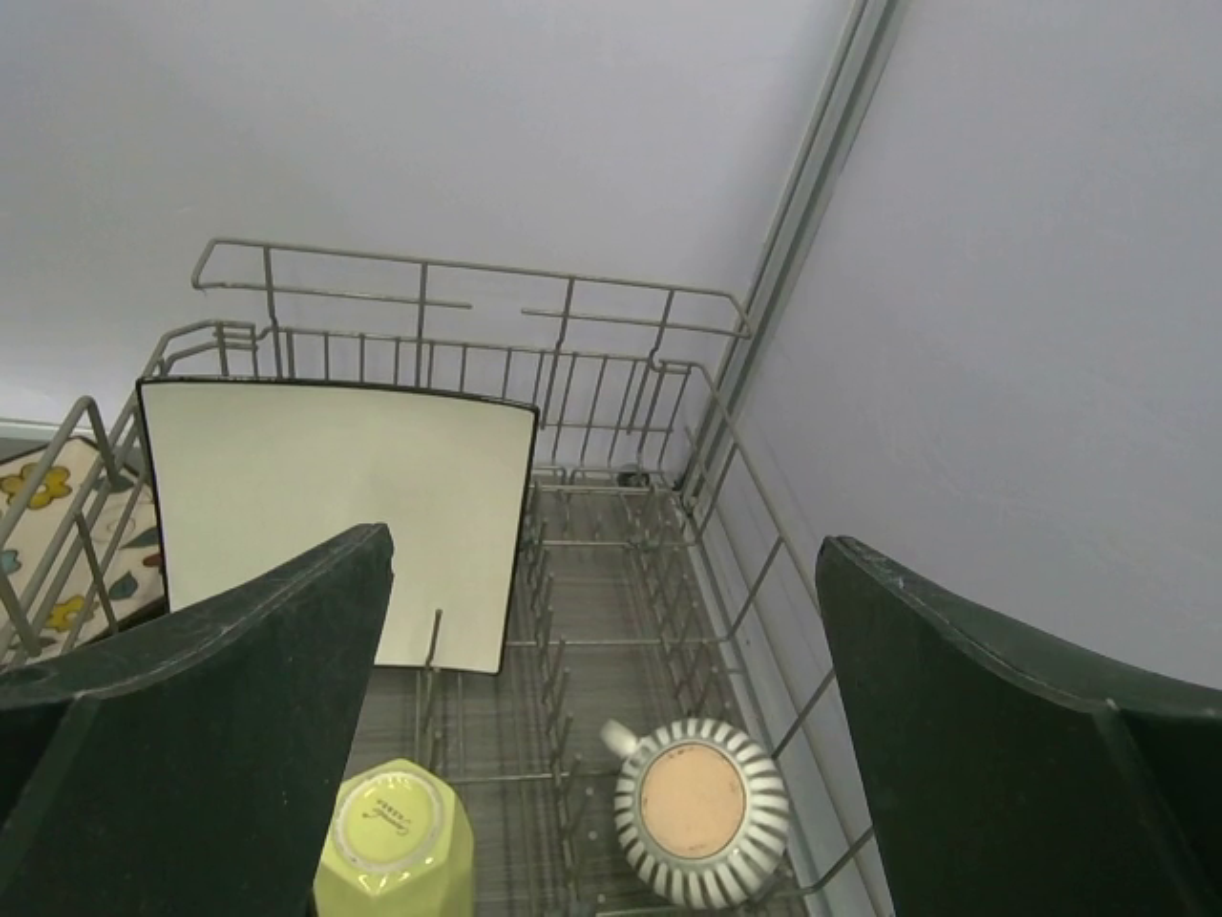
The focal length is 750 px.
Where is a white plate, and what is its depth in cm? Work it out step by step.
Location: (270, 467)
Edge pixels: (159, 504), (517, 538)
Size in the image = sqrt((517 - 159)^2 + (538 - 504)^2) = 360 px
Physical size ≈ 20.8 cm
Distance = focal length * physical size / size in the image = 750 * 20.8 / 360 = 43.3 cm
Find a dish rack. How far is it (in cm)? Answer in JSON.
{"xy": [642, 619], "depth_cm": 64.9}
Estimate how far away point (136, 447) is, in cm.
66.5
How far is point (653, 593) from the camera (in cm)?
67.9
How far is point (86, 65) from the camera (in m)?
0.530
